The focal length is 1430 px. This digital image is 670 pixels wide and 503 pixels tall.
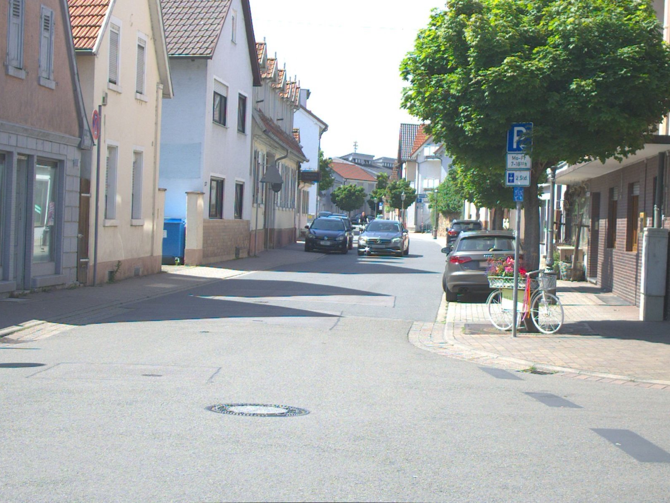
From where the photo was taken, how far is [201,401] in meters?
11.3

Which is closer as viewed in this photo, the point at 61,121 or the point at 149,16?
the point at 61,121

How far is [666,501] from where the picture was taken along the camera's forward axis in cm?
792

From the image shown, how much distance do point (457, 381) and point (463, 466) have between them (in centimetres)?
584

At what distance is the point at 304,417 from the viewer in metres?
10.7

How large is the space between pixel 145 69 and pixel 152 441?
23021 millimetres

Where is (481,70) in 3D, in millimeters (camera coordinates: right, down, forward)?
(2081, -2557, 20470)

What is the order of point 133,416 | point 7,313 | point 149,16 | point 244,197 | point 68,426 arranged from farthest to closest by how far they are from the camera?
point 244,197, point 149,16, point 7,313, point 133,416, point 68,426

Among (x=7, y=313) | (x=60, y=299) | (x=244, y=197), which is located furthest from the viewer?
(x=244, y=197)

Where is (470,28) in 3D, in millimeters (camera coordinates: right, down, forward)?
(1925, -3136, 20342)

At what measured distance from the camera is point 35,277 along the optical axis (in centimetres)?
2458

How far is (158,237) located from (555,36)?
15173mm

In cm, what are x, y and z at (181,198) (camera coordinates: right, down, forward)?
(-435, -150, 4073)

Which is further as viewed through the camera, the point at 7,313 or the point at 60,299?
the point at 60,299

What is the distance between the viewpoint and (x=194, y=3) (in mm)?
43038

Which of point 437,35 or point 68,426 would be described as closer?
point 68,426

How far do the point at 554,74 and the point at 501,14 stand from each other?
66.7 inches

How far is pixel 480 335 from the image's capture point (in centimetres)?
2077

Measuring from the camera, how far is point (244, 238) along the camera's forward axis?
45834 millimetres

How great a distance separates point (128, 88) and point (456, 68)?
10459 mm

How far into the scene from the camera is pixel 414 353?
1784 cm

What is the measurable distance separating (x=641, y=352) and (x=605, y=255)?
62.4 ft

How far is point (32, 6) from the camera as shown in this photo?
23096mm
